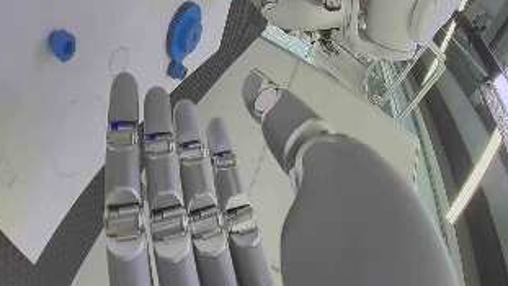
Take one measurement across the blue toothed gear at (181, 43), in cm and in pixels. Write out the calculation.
Physical size ≈ 8.0 cm
Edges: (173, 77), (192, 2)
Apparent size = √((192 - 173)² + (77 - 2)²) = 77 px
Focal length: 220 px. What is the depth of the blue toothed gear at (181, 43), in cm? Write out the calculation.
Distance = focal length × physical size / apparent size = 220 × 8.0 / 77 = 22.9 cm
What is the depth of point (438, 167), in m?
2.062
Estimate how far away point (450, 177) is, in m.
2.032
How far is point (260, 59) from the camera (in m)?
1.415
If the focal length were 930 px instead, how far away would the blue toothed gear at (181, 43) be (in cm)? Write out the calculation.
Distance = focal length × physical size / apparent size = 930 × 8.0 / 77 = 96.6 cm
